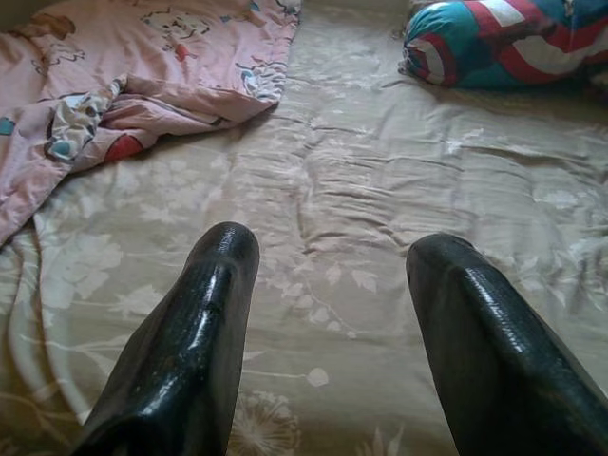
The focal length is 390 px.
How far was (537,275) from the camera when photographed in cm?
54.4

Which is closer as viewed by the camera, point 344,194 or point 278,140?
point 344,194

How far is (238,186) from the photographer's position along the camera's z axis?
24.46 inches

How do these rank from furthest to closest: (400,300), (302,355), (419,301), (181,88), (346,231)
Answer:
1. (181,88)
2. (346,231)
3. (400,300)
4. (302,355)
5. (419,301)

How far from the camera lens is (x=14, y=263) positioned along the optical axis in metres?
0.458

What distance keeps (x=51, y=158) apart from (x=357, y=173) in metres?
0.480

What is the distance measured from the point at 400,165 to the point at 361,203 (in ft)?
0.491

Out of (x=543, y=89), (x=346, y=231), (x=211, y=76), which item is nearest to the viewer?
(x=346, y=231)

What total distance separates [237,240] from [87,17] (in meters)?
1.178

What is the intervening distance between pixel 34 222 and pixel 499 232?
2.219 feet

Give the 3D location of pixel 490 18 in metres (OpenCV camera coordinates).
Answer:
(0.433, -0.490, 0.884)

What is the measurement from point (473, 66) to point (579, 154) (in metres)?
0.313

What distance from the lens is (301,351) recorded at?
42.7cm

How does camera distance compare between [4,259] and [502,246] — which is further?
[502,246]

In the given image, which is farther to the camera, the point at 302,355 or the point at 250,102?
the point at 250,102

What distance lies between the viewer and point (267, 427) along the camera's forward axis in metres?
0.380

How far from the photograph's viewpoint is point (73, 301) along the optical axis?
433 mm

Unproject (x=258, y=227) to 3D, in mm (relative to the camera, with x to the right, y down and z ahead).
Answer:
(-67, -2, 559)

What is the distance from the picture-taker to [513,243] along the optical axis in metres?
0.593

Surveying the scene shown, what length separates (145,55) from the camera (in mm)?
870

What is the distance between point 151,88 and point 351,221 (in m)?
0.442

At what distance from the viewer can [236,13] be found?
1.151 meters

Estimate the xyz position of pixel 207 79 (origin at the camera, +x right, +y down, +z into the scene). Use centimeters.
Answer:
(-21.2, -32.5, 83.1)
